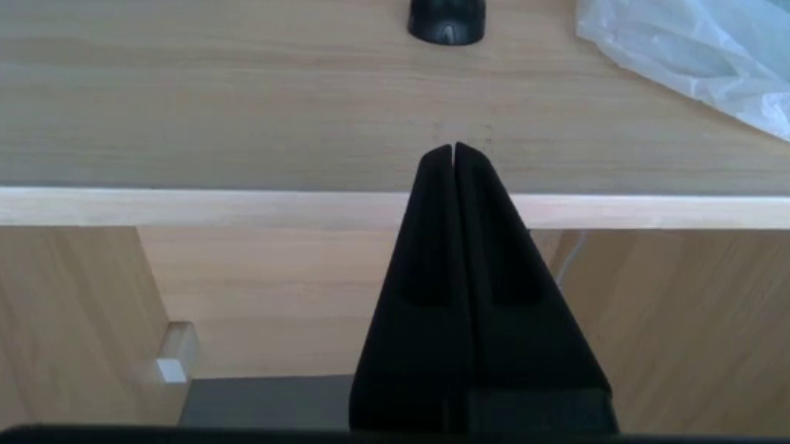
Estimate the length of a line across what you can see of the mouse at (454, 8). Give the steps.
Physical span ≈ 4.9 cm
Endpoints: (411, 8), (484, 8)
Span in pixels = 484 − 411 = 73 px
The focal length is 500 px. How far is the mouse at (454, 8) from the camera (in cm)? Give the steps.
Distance = focal length × physical span / span in pixels = 500 × 4.9 / 73 = 33.6 cm
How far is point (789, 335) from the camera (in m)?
0.45
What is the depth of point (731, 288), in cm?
50.7
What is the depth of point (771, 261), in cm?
45.5
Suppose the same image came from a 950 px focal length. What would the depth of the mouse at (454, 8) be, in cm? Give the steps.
Distance = focal length × physical span / span in pixels = 950 × 4.9 / 73 = 63.8 cm
